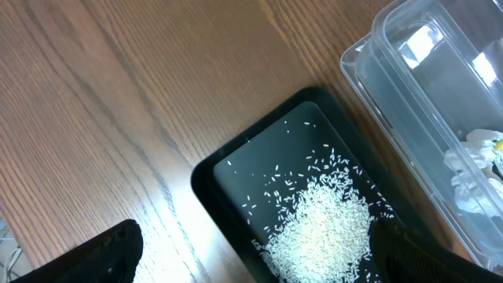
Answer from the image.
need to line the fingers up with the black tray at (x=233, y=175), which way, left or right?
Left for the black tray.
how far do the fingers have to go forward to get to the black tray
About 20.2 centimetres.
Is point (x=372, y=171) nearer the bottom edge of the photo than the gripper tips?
No.
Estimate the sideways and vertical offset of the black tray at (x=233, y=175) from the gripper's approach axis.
It's 2.5 centimetres to the left and 10.9 centimetres down.
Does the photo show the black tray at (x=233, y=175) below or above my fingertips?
The black tray at (x=233, y=175) appears above the fingertips in the photo.
